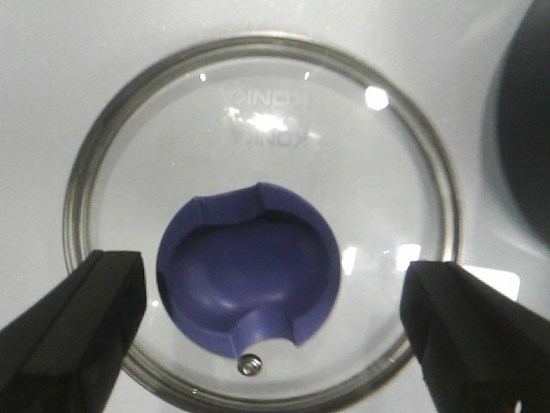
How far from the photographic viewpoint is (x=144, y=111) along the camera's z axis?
0.615 feet

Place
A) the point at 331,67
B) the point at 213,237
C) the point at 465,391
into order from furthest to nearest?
the point at 331,67 → the point at 213,237 → the point at 465,391

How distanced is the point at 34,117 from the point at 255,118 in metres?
0.097

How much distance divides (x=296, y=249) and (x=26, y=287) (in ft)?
0.450

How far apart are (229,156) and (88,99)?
2.62 inches

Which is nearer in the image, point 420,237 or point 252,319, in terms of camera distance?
point 252,319

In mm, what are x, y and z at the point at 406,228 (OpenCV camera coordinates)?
(58, 17, 189)

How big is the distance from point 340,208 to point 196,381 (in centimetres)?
10.6

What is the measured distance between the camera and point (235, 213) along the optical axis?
137 mm

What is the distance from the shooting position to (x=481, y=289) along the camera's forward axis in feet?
0.301

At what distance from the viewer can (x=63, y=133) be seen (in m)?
0.189

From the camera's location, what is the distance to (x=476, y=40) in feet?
0.579

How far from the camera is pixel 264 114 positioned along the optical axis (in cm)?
18.5

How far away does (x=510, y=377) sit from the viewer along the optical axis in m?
0.073

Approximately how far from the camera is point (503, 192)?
0.610 ft

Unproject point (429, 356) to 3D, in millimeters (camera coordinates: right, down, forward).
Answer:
(33, 36, 92)

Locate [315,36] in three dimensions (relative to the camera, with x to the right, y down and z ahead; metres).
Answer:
(0.017, -0.064, 0.180)

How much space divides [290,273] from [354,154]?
0.068 m

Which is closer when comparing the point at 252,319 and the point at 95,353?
the point at 95,353

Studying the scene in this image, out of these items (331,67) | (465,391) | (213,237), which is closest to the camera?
(465,391)

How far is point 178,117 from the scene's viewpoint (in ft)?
0.615

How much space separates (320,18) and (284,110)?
4.1 centimetres

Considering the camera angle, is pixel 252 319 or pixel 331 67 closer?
pixel 252 319
